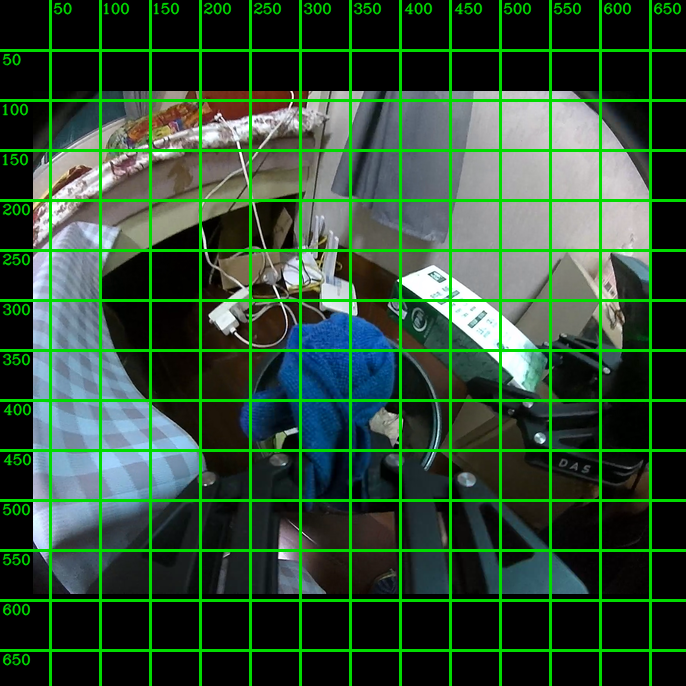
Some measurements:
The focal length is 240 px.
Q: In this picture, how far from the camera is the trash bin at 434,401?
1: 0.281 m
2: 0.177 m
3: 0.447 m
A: 1: 0.281 m
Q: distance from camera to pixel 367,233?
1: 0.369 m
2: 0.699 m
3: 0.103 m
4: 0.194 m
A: 2: 0.699 m
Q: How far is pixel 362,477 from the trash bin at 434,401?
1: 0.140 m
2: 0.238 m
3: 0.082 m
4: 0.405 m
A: 2: 0.238 m
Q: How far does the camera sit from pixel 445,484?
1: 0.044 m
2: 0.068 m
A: 2: 0.068 m
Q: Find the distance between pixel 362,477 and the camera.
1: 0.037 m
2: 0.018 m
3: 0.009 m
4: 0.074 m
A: 4: 0.074 m
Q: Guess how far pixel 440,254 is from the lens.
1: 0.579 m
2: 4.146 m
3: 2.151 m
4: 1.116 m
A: 1: 0.579 m
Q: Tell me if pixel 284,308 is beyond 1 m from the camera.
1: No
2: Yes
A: 1: No
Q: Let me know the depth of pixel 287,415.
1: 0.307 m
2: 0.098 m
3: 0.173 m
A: 2: 0.098 m
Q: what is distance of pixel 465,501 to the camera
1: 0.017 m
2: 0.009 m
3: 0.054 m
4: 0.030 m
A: 3: 0.054 m
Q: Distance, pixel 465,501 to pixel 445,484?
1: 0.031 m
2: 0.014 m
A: 2: 0.014 m
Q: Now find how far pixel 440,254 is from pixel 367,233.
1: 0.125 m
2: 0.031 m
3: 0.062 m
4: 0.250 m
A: 4: 0.250 m
